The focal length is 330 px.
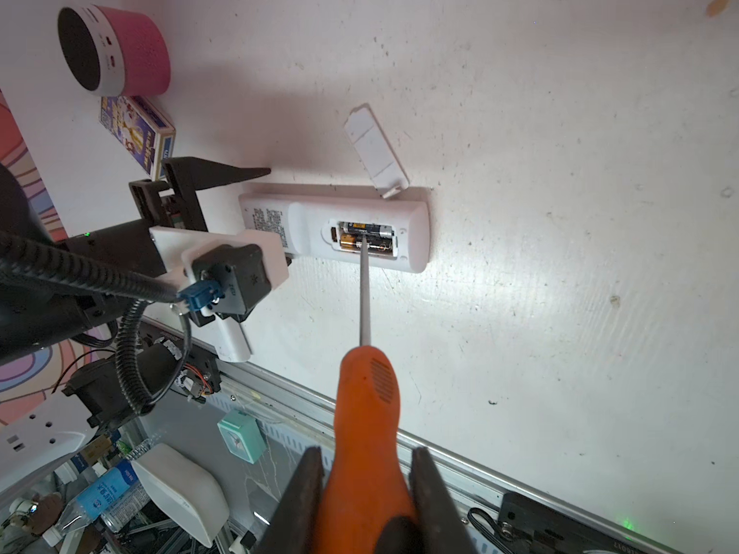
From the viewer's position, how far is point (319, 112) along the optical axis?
0.247 m

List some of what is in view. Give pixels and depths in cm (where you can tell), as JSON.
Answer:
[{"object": "table", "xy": [624, 317], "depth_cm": 20.2}, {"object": "screwdriver", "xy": [368, 402], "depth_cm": 9.4}, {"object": "batteries", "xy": [372, 241]}, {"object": "loose cover", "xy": [377, 150], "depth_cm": 23.6}, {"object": "remote control", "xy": [414, 230], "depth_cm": 22.8}]

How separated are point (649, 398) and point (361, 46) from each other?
286 mm

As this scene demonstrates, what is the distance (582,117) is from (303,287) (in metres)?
0.255

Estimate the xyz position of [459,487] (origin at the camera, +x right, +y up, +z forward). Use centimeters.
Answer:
(9.3, -20.5, 33.7)

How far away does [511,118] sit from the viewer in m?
0.190

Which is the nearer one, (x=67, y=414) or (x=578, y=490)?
(x=578, y=490)

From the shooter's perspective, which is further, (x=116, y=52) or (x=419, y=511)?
(x=116, y=52)

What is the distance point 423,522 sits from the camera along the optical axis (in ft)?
0.213

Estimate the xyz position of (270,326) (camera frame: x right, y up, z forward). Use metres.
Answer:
(-0.119, -0.055, 0.385)

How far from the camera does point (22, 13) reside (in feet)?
1.236

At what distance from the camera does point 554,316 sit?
22.3cm

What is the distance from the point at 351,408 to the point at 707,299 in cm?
21.0

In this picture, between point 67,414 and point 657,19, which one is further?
point 67,414

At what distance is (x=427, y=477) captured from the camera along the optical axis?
7.7 centimetres

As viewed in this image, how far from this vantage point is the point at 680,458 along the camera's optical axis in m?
0.219

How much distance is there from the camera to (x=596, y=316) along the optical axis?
0.210 m

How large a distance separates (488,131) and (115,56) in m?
0.296
